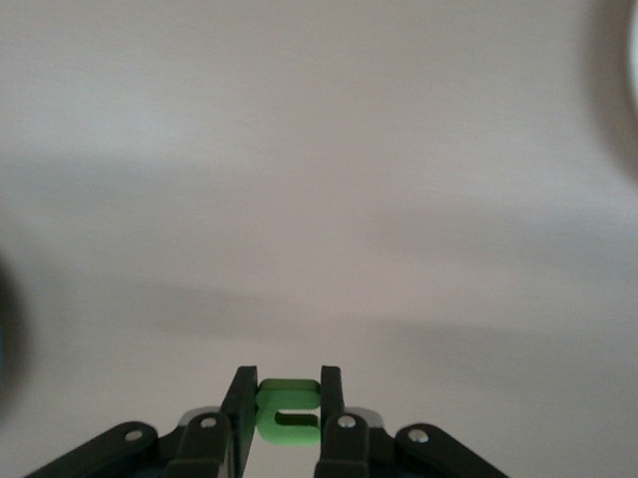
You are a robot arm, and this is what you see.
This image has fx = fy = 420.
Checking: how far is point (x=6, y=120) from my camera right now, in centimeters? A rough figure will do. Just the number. 27
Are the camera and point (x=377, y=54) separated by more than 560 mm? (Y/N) N
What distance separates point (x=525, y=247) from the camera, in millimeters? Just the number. 257
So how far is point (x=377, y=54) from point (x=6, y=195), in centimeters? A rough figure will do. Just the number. 26
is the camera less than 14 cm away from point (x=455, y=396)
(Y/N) N
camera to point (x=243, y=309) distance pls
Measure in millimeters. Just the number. 273
